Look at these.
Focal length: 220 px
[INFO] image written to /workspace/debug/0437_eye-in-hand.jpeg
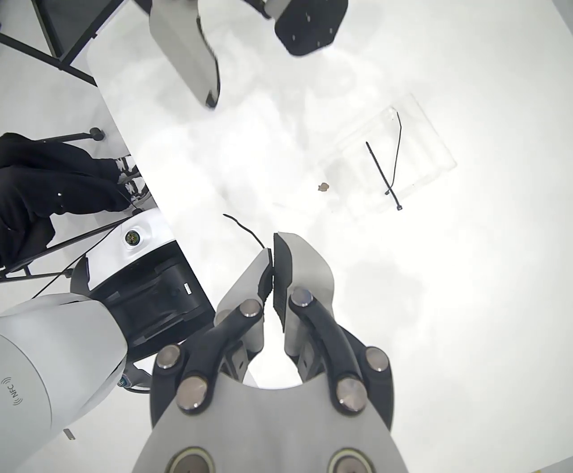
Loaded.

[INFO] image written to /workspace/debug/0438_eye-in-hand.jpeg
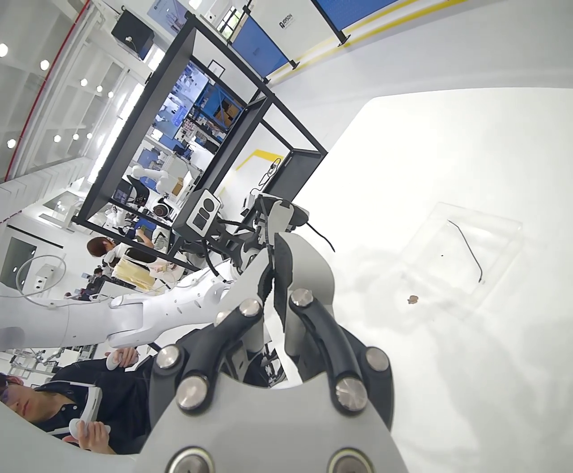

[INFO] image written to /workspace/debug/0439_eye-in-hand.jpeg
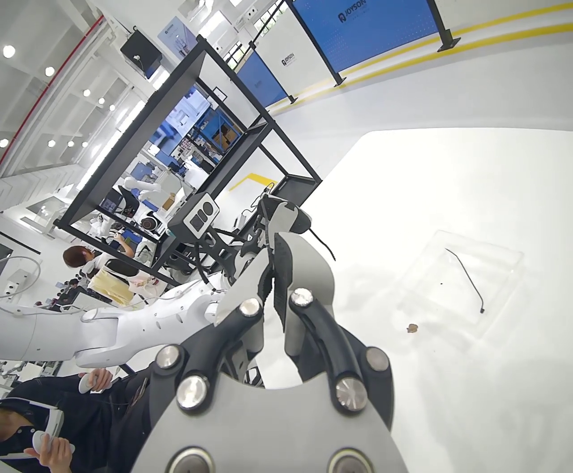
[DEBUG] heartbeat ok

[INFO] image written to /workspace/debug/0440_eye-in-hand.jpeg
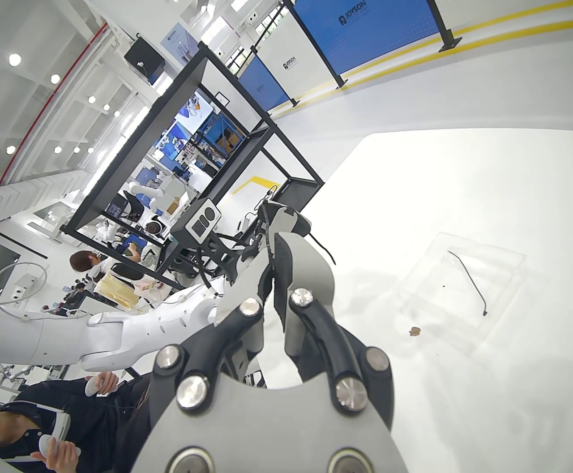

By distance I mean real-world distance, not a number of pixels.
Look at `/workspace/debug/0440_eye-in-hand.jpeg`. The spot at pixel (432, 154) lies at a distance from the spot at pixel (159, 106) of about 83 centimeters.
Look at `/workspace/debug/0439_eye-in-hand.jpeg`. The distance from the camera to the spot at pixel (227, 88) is 402 centimeters.
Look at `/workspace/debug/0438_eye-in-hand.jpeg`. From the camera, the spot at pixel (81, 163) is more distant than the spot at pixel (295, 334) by 436 centimeters.
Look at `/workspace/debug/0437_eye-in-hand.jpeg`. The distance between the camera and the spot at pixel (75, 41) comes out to 56 centimeters.
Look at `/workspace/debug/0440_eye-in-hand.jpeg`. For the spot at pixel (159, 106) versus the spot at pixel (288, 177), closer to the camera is the spot at pixel (159, 106).
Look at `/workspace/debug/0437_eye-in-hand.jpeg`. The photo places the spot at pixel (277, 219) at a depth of 31 centimeters.
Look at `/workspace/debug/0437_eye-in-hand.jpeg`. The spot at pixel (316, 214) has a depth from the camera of 30 centimeters.
